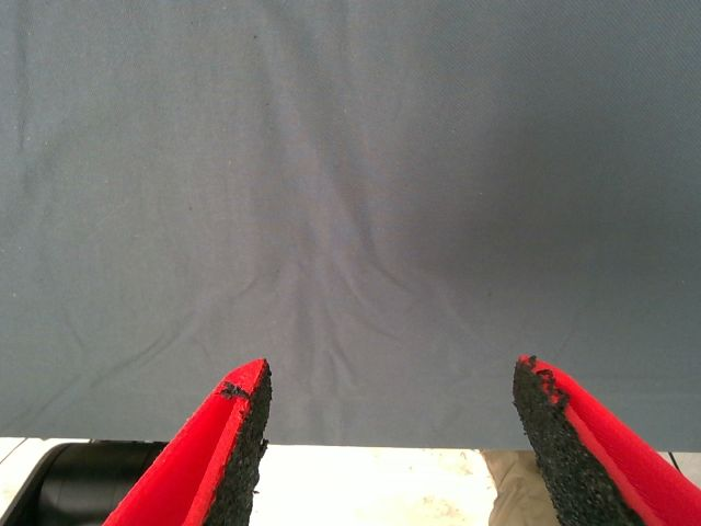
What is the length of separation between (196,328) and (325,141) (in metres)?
0.144

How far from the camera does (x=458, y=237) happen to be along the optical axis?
9.24 inches

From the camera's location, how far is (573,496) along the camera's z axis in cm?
7.2

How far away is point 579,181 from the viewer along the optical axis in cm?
22.0

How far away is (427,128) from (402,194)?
1.41 inches

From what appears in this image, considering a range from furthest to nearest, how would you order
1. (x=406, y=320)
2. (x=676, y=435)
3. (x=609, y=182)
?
1. (x=676, y=435)
2. (x=406, y=320)
3. (x=609, y=182)

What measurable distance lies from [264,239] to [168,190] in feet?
0.185

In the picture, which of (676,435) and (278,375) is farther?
(676,435)

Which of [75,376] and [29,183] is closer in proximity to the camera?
[29,183]

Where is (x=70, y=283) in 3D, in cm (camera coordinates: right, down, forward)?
(-17.1, 1.6, 24.9)

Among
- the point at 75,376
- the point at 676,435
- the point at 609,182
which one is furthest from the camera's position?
the point at 676,435

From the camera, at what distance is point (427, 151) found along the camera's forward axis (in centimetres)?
21.4

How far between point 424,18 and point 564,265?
154 millimetres

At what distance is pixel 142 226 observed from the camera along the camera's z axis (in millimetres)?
232

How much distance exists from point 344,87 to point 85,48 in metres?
0.120

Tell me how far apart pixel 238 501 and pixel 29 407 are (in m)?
0.317

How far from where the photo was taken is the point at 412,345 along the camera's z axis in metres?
0.271

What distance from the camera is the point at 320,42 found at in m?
0.191

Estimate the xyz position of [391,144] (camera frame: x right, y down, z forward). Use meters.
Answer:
(0.017, -0.057, 0.212)

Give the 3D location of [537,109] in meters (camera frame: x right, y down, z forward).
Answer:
(0.088, -0.072, 0.204)

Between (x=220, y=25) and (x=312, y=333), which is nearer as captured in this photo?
(x=220, y=25)

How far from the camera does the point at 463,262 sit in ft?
0.795

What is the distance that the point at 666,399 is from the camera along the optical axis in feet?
0.951
